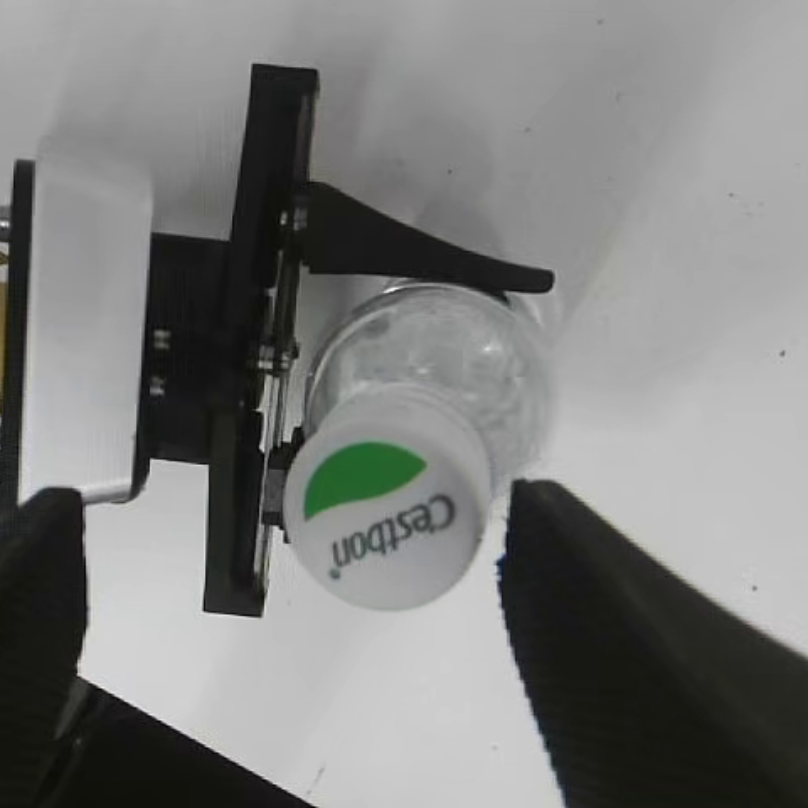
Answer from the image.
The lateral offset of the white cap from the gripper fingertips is 0.5 inches right.
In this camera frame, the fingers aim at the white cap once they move up.
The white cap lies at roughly 4.6 inches from the camera.
